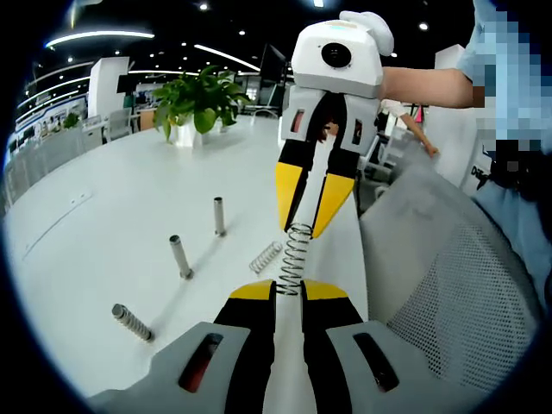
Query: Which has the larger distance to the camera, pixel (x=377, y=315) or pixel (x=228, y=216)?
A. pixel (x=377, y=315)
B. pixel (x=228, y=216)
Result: B
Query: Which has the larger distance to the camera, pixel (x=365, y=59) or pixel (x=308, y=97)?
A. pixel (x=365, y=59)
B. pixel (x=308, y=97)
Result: B
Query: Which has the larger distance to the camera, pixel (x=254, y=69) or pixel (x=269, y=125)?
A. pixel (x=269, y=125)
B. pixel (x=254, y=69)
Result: B
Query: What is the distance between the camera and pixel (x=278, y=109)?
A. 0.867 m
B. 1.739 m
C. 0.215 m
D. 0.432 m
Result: B
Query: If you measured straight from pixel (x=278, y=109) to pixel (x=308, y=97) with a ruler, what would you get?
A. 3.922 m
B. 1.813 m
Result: B
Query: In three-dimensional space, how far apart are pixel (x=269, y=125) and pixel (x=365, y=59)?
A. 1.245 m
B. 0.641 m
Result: A
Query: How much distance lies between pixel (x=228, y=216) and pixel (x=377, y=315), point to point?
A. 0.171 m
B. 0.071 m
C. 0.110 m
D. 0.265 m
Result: D
